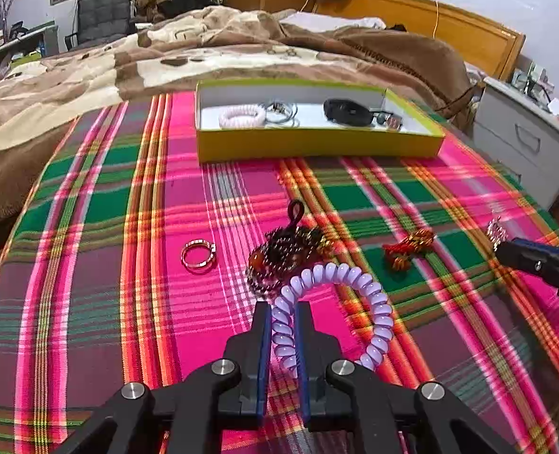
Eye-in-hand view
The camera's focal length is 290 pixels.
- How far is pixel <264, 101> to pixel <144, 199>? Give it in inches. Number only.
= 9.1
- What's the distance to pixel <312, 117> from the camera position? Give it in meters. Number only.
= 0.348
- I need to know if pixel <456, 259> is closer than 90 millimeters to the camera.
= No
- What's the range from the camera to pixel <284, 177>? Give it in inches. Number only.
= 10.0
